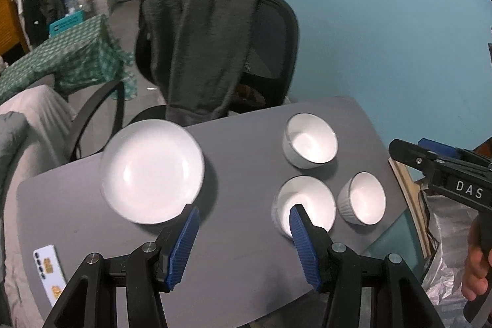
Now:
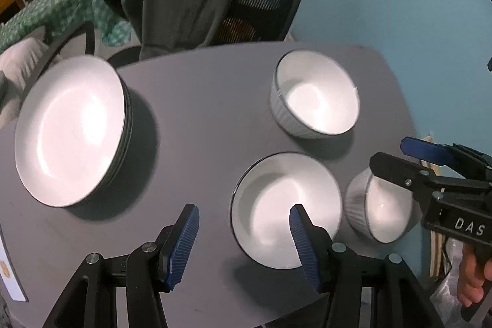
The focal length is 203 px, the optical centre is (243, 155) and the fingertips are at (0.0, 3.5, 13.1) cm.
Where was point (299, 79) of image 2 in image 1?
[299, 131]
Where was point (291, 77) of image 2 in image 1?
[294, 130]
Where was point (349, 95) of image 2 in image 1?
[330, 137]
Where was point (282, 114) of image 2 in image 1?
[292, 154]
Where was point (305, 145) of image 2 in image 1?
[308, 172]
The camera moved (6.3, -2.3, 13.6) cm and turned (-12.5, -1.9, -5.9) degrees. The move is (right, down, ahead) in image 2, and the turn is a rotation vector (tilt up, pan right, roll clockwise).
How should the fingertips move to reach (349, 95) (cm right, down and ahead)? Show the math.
In image 1: (330, 137)
Lens distortion: too large to triangulate
Estimated depth ≈ 20.9 cm
Right of the camera ≈ 12.6 cm
Down from the camera ≈ -7.1 cm
Offset = (right, down, depth) - fingertips = (12.6, -7.1, 20.9) - (0.0, 3.5, 13.1) = (12.6, -10.6, 7.8) cm
If I closed now, would that point be between the fingertips? no
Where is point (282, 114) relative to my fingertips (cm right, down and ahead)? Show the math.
In image 1: (292, 154)
Lens distortion: small
With the camera's turn undone = (292, 154) rotated by (12.5, 1.9, 5.9) degrees = (303, 114)
Parallax in x = 303 - 282 = 21 px
Pixels from centre = 303 - 243 = 60 px
Depth = (focal length · move right - pixels from centre · move ahead) / parallax = (203 · 6.3 - 60 · 13.6) / 21 = (1278.9 - 816) / 21 = 462.9 / 21 = 22.0 cm
Right of the camera = (x - centre x) · depth / focal length = (282 - 243) · 22.0 / 203 = 4.2 cm
Down from the camera = (y - centre y) · depth / focal length = (114 - 155) · 22.0 / 203 = -4.4 cm
Offset = (right, down, depth) - fingertips = (4.2, -4.4, 22.0) - (0.0, 3.5, 13.1) = (4.2, -7.9, 8.9) cm
If I closed now, would that point be between the fingertips? no
